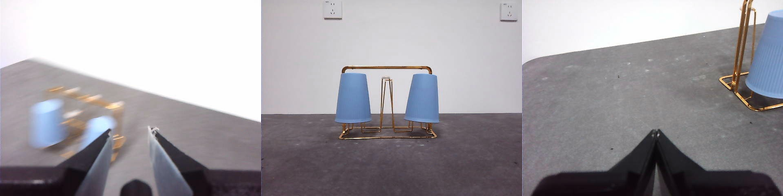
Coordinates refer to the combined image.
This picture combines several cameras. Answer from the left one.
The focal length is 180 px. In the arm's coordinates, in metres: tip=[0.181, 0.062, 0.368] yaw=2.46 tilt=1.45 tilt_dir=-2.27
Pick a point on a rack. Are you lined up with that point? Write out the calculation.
Rack: pixel (87, 100)
Where the gripper would land if lowered vertically: (124, 181)
Gap right in the image ~ -0.102 m
Gap up in the image ~ 0.343 m
Image right, in the arm's axes = (cos(yaw), sin(yaw)) = (cos(2.46), sin(2.46)) = (-0.777, 0.630)
Image up, in the arm's axes = (-sin(yaw), cos(yaw)) = (-0.630, -0.777)
Move = gap right * image right + gap up * image up = -0.102 * (-0.777, 0.630) + 0.343 * (-0.630, -0.777) = (-0.137, -0.331) m
Target = tip + move = (0.181, 0.062) + (-0.137, -0.331) = (0.044, -0.269) m
Distance to move = sqrt((-0.137)**2 + (-0.331)**2) = 0.358 m
Lined up (within 0.02 m)? 0.358 >= 0.02, so no
